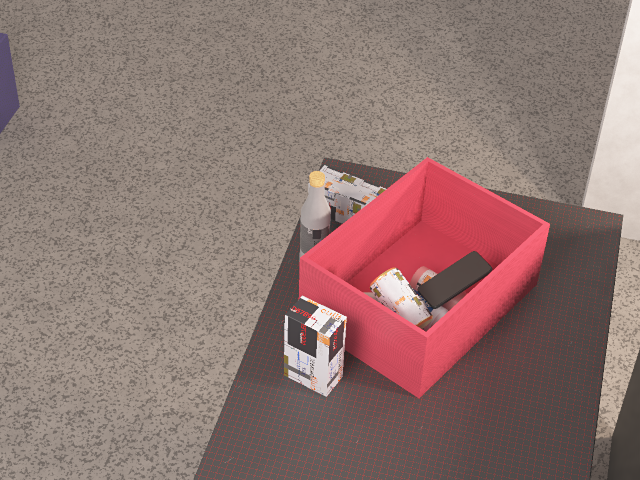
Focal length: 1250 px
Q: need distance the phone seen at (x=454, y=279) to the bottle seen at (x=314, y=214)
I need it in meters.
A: 0.3 meters
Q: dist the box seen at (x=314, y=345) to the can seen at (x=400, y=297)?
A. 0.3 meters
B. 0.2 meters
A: B.
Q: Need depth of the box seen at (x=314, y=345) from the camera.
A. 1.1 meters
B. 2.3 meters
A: B.
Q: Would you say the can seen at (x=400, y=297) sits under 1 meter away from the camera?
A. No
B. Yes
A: A.
